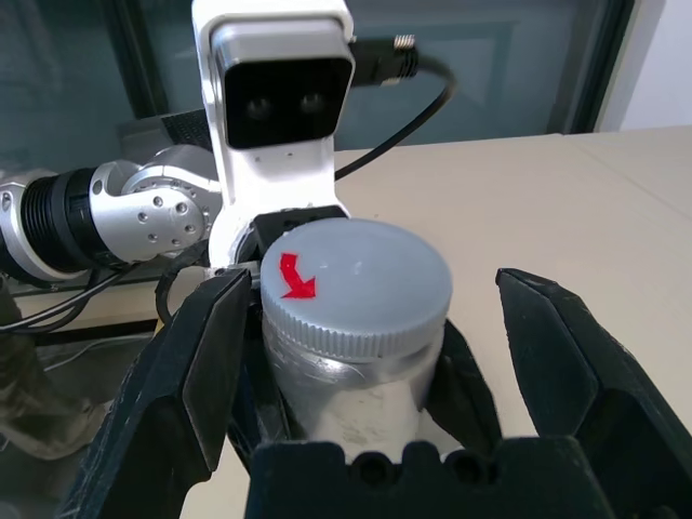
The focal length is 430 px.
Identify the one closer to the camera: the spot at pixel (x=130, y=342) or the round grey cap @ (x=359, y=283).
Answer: round grey cap @ (x=359, y=283)
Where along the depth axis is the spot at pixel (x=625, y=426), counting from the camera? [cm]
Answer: 7.4
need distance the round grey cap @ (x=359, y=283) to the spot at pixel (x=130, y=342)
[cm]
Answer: 132.7
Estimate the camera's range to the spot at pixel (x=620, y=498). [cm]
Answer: 7.4
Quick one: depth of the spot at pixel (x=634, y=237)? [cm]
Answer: 46.8
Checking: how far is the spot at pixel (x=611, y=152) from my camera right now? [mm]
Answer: 669
